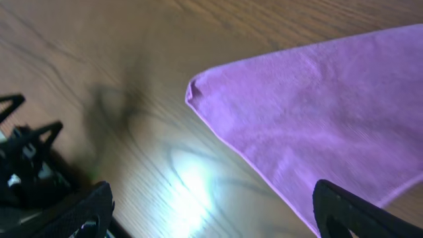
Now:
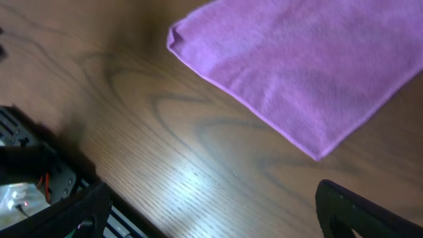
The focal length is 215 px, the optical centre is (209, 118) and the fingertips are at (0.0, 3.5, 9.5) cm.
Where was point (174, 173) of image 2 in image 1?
[185, 224]
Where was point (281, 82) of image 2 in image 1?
[295, 158]
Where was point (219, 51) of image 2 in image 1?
[236, 116]
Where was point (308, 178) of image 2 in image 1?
out of view
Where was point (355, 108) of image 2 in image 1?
[364, 198]
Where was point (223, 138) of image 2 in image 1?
[234, 200]
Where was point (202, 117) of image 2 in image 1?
[214, 174]
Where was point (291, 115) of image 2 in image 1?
[302, 191]
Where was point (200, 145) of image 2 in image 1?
[210, 202]
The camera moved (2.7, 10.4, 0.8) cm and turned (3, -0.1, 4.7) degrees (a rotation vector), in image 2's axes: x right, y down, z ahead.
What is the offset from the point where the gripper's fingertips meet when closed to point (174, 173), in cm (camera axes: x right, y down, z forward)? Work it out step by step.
Match in image 1: (185, 224)
Lens distortion: small
With the camera's turn undone = (185, 224) rotated by (-3, 0.1, -4.7) degrees = (194, 240)
Disparity in y = 240 - 173 = 67 px
Pixels from centre = 240 - 118 = 122 px
Depth = (focal length * move down - pixels from centre * move ahead) / disparity = (215 * 10.4 - 122 * 0.8) / 67 = (2236 - 97.6) / 67 = 2138.4 / 67 = 31.9 cm
Right of the camera = (x - centre x) * depth / focal length = (174 - 209) * 31.9 / 215 = -5.2 cm
Down from the camera = (y - centre y) * depth / focal length = (173 - 118) * 31.9 / 215 = 8.2 cm
From the fingertips = (right, down, depth) - fingertips = (-5.2, 8.2, 31.9) - (0.0, 3.5, 9.5) = (-5.2, 4.7, 22.4) cm
Between the fingers? no
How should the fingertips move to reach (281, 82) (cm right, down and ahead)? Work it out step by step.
Match in image 1: (295, 158)
Lens distortion: small
With the camera's turn undone = (295, 158) rotated by (-3, 0.1, -4.7) degrees = (300, 162)
Disparity in y = 162 - 82 = 80 px
Pixels from centre = 162 - 118 = 44 px
Depth = (focal length * move down - pixels from centre * move ahead) / disparity = (215 * 10.4 - 44 * 0.8) / 80 = (2236 - 35.2) / 80 = 2200.8 / 80 = 27.5 cm
Right of the camera = (x - centre x) * depth / focal length = (281 - 209) * 27.5 / 215 = 9.2 cm
Down from the camera = (y - centre y) * depth / focal length = (82 - 118) * 27.5 / 215 = -4.6 cm
From the fingertips = (right, down, depth) - fingertips = (9.2, -4.6, 27.5) - (0.0, 3.5, 9.5) = (9.2, -8.1, 18.0) cm
Between the fingers? no
